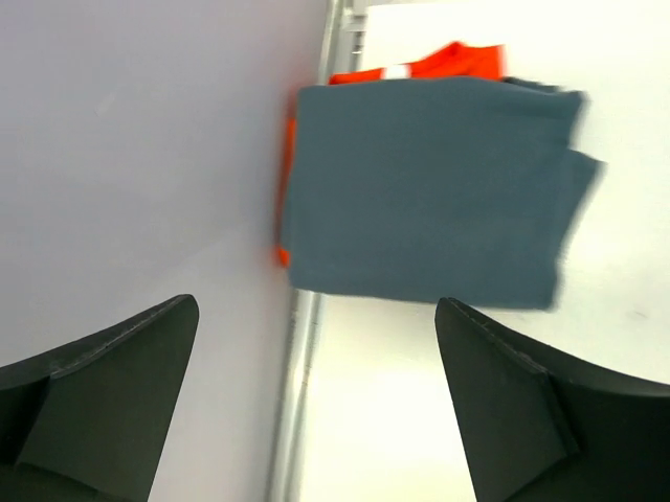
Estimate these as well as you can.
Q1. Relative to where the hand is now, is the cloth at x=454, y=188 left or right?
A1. right

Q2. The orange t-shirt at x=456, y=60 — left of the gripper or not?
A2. no

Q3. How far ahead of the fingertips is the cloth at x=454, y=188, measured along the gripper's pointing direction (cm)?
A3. 18.6 cm

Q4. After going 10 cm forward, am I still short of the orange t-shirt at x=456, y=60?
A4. yes

